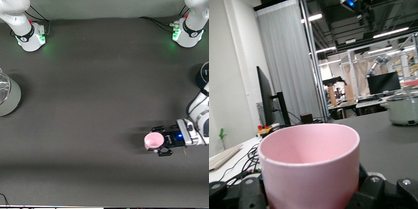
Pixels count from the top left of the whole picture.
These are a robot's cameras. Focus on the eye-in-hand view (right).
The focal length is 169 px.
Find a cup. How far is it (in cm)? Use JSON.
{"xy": [309, 167], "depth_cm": 8.7}
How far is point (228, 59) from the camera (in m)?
2.34
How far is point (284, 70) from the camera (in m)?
2.77
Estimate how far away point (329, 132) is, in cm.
14.8
